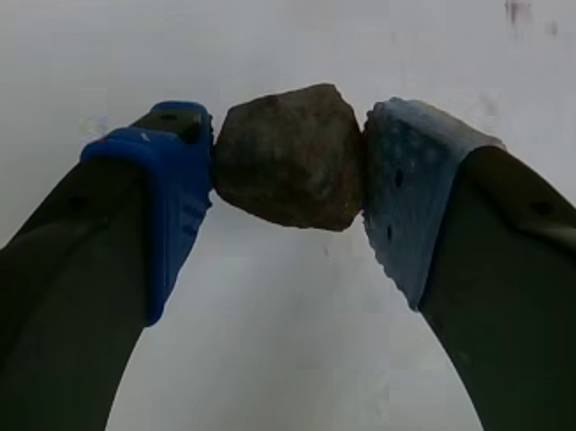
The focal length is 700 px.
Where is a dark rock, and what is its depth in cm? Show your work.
Pixel: (288, 155)
Endpoints: (214, 157), (363, 157)
Span in pixels = 363 - 214 = 149 px
True span ~ 2.9 cm
Distance from the camera = focal length * true span / span in pixels = 700 * 2.9 / 149 = 13.6 cm
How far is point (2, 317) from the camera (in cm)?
7.7
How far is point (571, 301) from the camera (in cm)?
8.3
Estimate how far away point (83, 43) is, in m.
0.132
